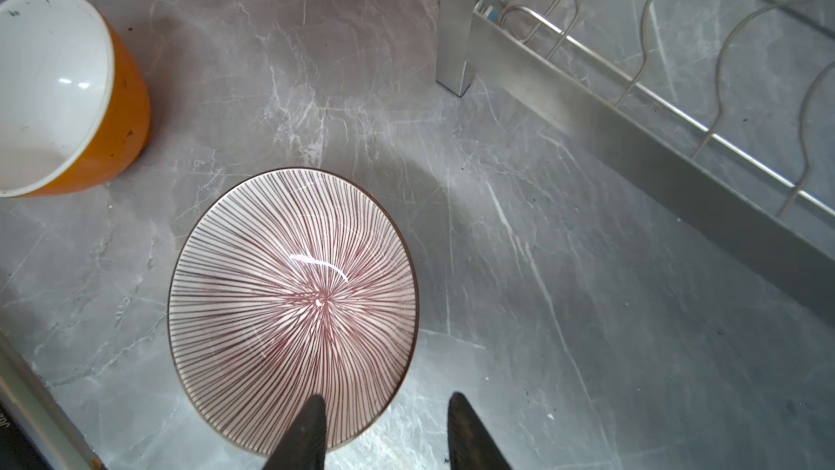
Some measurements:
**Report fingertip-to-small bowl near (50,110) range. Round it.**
Looks like 30 cm.

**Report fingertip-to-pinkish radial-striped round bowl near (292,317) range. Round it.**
Looks like 10 cm.

